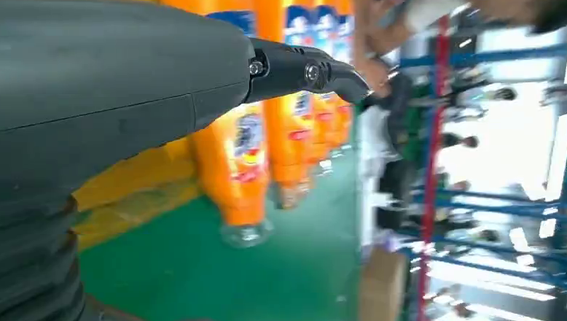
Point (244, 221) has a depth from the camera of 373mm.
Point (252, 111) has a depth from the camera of 334mm.
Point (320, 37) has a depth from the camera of 456mm.
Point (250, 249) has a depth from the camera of 453mm.
